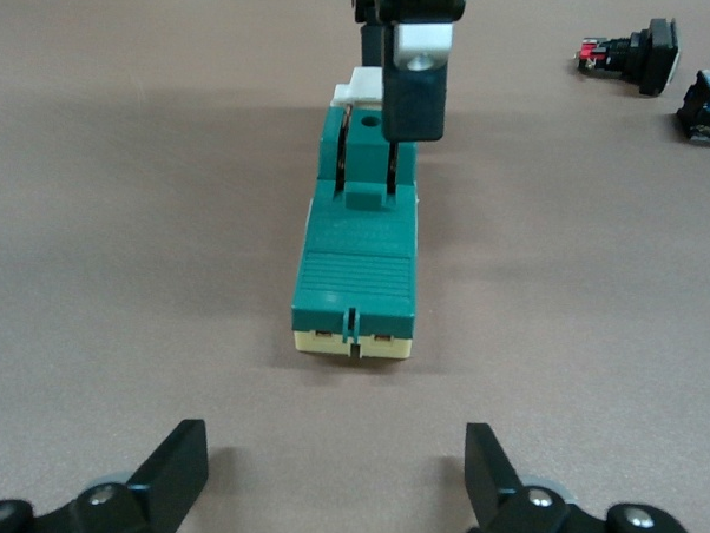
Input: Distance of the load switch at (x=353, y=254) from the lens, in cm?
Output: 17.2 cm
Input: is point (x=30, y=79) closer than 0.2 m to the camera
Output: Nope
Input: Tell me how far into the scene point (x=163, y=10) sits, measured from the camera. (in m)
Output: 0.400 m
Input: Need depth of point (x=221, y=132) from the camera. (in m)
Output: 0.277 m
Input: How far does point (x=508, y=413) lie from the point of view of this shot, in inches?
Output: 6.3 in
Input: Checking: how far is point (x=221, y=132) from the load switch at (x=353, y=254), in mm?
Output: 152 mm
